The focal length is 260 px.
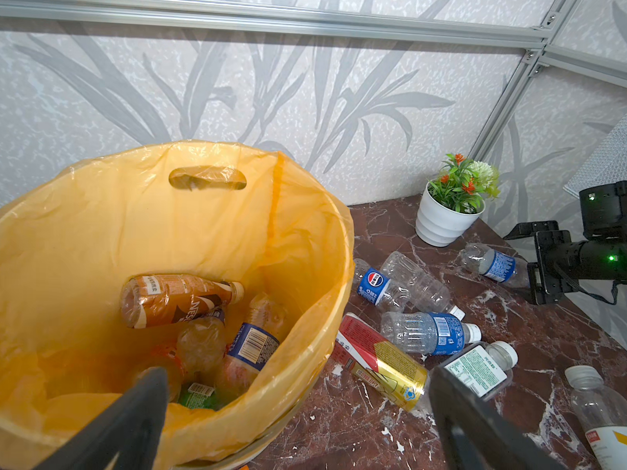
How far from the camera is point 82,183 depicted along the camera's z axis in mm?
234

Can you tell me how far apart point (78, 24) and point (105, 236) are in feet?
1.01

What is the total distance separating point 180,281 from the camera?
0.33m

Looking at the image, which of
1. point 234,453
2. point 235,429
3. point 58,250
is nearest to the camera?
point 235,429

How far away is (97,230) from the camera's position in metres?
0.26

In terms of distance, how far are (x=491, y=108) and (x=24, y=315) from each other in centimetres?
96.3

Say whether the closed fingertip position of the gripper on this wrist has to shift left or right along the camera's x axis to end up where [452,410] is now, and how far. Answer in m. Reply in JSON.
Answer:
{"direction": "right", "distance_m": 0.048}

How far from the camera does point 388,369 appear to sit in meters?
0.39

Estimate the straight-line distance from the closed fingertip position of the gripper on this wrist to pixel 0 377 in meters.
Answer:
0.16

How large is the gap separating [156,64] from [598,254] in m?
0.73

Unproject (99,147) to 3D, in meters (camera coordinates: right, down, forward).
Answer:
(-0.390, -0.148, 0.455)

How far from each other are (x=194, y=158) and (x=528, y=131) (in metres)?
0.80

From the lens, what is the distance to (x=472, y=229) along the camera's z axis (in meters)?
0.74

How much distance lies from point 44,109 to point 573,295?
1119 mm

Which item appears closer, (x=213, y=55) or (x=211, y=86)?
(x=213, y=55)

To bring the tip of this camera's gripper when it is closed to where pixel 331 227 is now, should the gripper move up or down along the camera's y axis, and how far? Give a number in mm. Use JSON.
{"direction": "up", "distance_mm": 57}

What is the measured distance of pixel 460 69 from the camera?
62.4 centimetres

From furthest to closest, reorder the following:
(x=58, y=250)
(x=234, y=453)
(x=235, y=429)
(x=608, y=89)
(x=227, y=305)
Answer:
(x=608, y=89) > (x=227, y=305) > (x=58, y=250) > (x=234, y=453) > (x=235, y=429)

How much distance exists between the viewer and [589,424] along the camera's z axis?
41.7cm

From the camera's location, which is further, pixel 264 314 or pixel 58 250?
pixel 264 314

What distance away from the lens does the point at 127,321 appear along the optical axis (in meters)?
0.29

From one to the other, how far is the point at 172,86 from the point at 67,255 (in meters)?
0.33

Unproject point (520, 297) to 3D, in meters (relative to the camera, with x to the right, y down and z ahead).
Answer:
(0.449, 0.127, 0.603)

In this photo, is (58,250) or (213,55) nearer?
(58,250)

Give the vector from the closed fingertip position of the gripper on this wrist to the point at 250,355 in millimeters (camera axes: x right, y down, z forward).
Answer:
(-71, 87, 224)

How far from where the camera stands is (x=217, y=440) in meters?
0.12

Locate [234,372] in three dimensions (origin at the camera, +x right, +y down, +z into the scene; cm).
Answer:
(-9.5, 15.4, 30.9)
